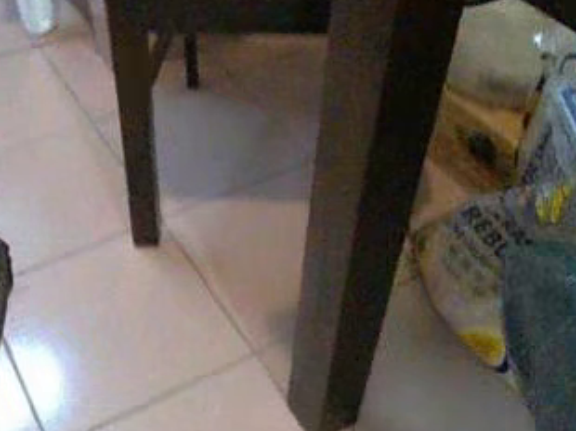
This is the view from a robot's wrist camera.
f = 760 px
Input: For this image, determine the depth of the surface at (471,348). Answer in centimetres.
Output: It's 96 centimetres away.
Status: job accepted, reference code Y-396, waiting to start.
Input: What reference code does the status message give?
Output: Y-396
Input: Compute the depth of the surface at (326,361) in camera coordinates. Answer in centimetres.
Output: It's about 75 centimetres away.
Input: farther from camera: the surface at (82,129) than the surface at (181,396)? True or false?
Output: True
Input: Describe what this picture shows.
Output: The picture shows dark wooden furniture legs on a tiled floor, with plastic bags and other items gathered on the right.
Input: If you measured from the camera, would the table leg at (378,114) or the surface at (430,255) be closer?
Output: The table leg at (378,114).
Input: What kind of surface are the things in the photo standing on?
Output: They are on a light-coloured tiled floor.
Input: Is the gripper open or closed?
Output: Can't tell; no gripper is clearly visible.
